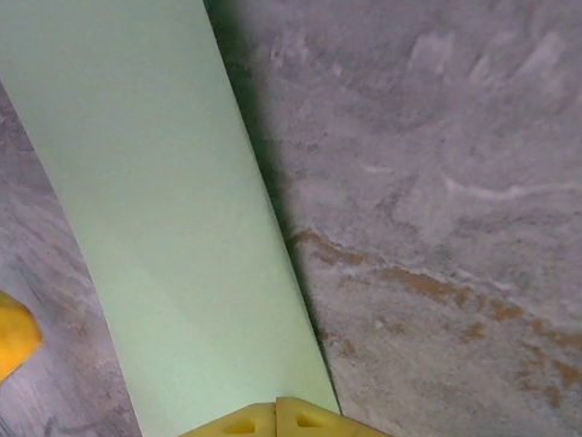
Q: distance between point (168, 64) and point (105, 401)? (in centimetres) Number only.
15.0
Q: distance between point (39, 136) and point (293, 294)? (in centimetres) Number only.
11.8
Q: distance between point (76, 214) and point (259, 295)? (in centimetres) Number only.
8.8
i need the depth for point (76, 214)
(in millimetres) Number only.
148
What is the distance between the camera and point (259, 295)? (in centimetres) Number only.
8.8
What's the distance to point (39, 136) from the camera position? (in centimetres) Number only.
15.3
